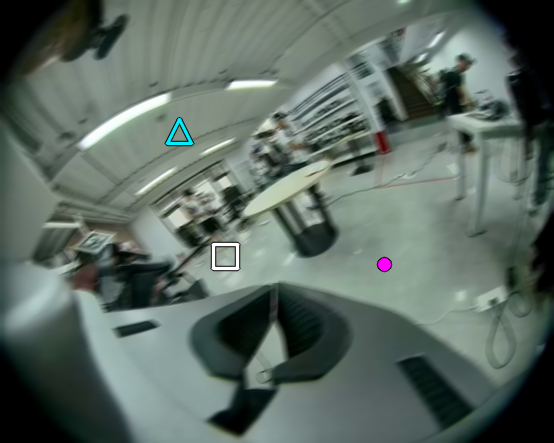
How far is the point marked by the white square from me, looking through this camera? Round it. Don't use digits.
two hundred seventy-two centimetres
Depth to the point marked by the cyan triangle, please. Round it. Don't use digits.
two hundred thirty-eight centimetres
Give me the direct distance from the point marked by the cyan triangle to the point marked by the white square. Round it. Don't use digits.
three hundred fifteen centimetres
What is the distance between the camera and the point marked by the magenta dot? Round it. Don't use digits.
seventy-nine centimetres
